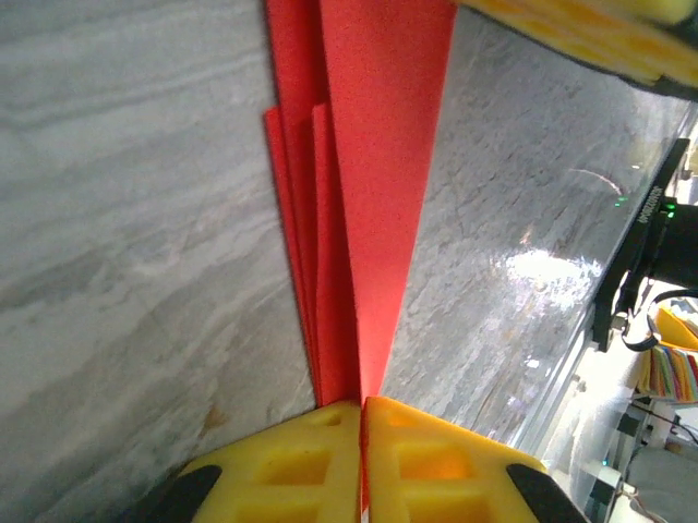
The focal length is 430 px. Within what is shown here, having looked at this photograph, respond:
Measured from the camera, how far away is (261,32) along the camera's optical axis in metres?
0.056

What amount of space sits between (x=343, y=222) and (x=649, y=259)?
326 millimetres

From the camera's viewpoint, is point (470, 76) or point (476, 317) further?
point (476, 317)

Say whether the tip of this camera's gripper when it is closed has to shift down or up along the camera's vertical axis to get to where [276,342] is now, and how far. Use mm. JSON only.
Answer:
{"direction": "up", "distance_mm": 21}

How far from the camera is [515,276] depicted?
152mm

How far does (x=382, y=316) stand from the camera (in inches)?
3.55

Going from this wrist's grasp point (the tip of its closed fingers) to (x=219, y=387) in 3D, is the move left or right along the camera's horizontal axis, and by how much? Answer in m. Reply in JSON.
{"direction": "left", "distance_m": 0.022}

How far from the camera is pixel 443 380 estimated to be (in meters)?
0.129

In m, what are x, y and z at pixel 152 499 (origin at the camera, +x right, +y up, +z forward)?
(-0.030, -0.035, 0.063)

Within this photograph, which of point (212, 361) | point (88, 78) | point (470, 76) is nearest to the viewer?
point (88, 78)

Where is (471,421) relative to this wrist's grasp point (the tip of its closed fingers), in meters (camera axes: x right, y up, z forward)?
(0.042, -0.024, 0.066)

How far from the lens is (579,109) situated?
15.7cm

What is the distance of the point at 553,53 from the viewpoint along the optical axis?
0.416 feet

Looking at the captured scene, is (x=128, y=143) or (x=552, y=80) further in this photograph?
(x=552, y=80)

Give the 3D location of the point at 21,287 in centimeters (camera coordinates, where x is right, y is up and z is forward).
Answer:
(-3.4, -0.3, 4.4)

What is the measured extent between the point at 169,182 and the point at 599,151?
0.647 ft

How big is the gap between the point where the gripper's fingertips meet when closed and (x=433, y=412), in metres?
0.045

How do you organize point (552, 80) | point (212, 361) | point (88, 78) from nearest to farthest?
point (88, 78)
point (212, 361)
point (552, 80)

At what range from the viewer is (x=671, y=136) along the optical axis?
33.5 centimetres

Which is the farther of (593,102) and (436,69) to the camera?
(593,102)

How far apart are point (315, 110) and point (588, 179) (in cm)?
16.8

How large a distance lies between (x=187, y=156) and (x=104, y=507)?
4.8 cm

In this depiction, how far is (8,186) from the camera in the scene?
1.60 inches

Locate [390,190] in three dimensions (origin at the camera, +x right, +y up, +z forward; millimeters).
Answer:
(7, 14, 82)

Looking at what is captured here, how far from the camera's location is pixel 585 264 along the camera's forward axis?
229mm

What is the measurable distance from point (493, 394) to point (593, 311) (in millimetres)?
161

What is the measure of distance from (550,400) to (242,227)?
0.252 metres
